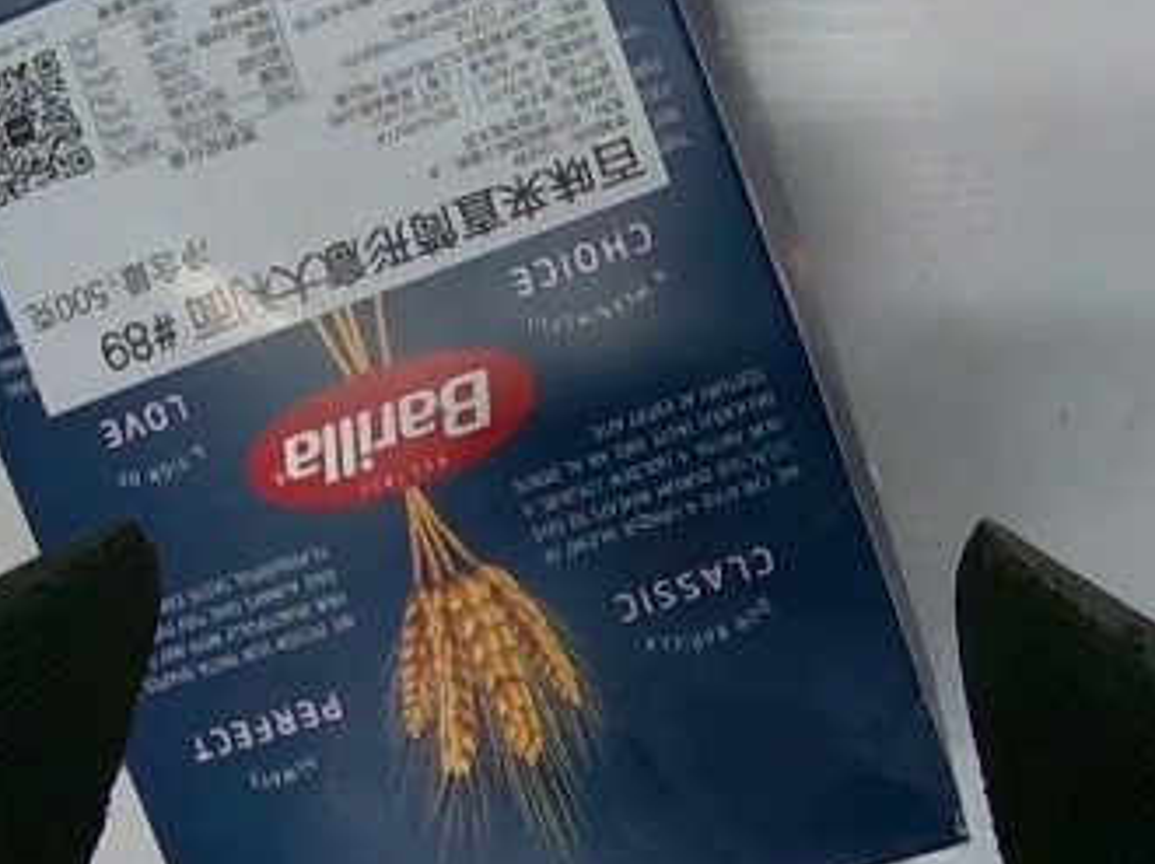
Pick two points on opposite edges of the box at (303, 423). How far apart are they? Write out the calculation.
Physical span ≈ 13.6 cm
Endpoints: (25, 513), (781, 269)
Apparent span = √((781 − 25)² + (513 − 269)²) = 794 px
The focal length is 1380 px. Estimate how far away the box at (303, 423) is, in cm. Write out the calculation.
Depth = focal length × physical span / apparent span = 1380 × 13.6 / 794 = 23.6 cm
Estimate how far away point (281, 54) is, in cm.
22.6
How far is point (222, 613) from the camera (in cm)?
23.5
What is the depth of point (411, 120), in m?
0.225
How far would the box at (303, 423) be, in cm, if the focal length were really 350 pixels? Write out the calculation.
Depth = focal length × physical span / apparent span = 350 × 13.6 / 794 = 6.0 cm
